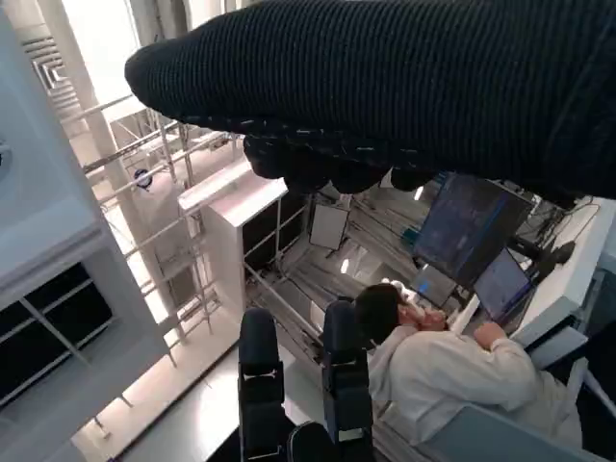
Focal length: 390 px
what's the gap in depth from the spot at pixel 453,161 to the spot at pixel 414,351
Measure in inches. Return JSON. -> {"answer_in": 37.9}
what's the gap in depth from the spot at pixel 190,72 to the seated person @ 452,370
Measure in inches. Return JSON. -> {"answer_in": 35.0}
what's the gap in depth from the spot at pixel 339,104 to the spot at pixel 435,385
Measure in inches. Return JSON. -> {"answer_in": 36.1}
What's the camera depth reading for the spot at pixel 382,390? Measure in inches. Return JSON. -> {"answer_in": 42.8}
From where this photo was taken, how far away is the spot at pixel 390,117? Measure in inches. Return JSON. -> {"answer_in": 2.6}
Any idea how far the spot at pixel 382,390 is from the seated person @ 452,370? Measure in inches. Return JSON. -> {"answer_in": 8.7}
